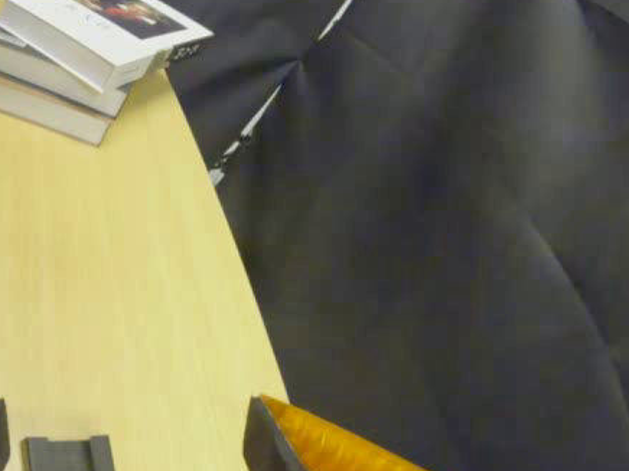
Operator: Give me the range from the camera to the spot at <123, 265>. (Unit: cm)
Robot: 37.9 cm
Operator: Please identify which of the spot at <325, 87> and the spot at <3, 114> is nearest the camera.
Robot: The spot at <3, 114>
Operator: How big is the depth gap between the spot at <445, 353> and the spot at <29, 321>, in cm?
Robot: 57.0 cm
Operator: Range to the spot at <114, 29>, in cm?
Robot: 41.5 cm
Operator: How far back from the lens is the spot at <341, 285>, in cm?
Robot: 100.6 cm
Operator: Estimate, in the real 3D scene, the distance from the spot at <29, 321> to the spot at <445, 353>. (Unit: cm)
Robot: 75.6 cm
